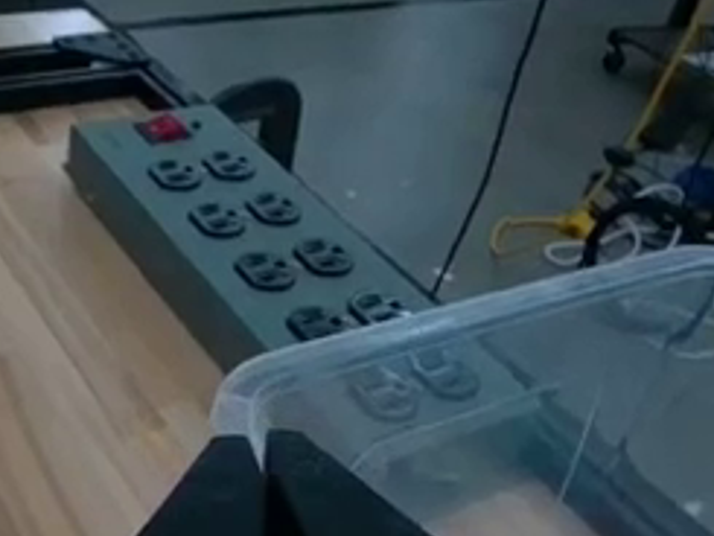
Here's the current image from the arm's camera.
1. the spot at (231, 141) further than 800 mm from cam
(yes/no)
no
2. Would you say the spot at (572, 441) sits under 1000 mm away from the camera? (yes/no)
yes
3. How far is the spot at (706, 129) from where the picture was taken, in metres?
The camera is 2.738 m from the spot at (706, 129).
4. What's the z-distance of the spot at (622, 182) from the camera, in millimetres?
I'd say 2413 mm.
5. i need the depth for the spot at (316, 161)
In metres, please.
2.516 m, roughly.
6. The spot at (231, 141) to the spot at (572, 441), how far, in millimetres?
It's about 293 mm.
